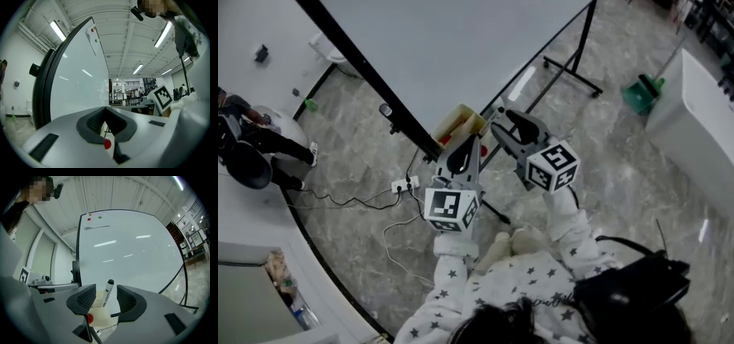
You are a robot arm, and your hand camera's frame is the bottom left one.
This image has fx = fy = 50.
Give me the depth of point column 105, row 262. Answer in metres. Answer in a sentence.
Relative to the camera, point column 105, row 262 sits at a depth of 0.246 metres.
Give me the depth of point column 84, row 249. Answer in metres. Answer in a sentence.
Relative to the camera, point column 84, row 249 sits at a depth of 0.273 metres.
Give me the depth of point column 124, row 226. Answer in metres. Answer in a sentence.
Relative to the camera, point column 124, row 226 sits at a depth of 0.321 metres.
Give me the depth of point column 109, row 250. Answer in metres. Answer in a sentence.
Relative to the camera, point column 109, row 250 sits at a depth of 0.263 metres.
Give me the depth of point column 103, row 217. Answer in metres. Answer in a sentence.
Relative to the camera, point column 103, row 217 sits at a depth of 0.365 metres.
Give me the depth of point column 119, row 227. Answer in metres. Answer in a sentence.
Relative to the camera, point column 119, row 227 sits at a depth of 0.316 metres.
